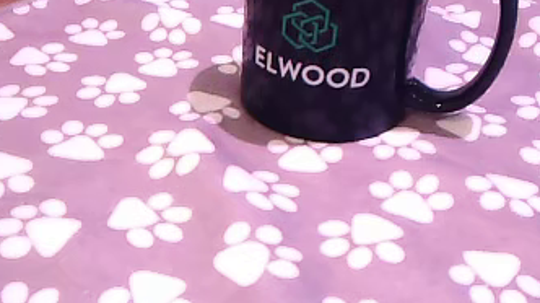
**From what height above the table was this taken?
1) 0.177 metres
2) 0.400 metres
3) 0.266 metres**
1

